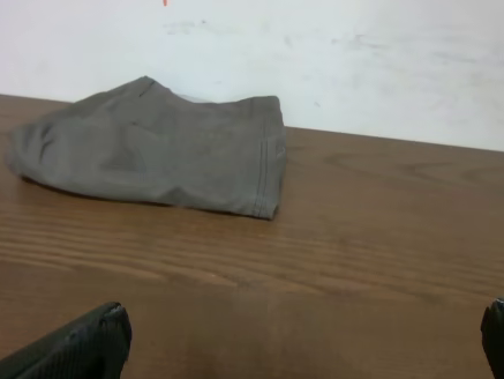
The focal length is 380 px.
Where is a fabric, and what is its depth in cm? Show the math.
Location: (136, 146)
Edge pixels: (24, 125), (285, 157)
Span in pixels = √((285 − 24)² + (157 − 125)²) = 263 px
True span ≈ 28.5 cm
Distance = focal length × true span / span in pixels = 380 × 28.5 / 263 = 41.2 cm
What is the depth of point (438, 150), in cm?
61.2
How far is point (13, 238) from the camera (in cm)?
32.6
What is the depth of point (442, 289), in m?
0.343
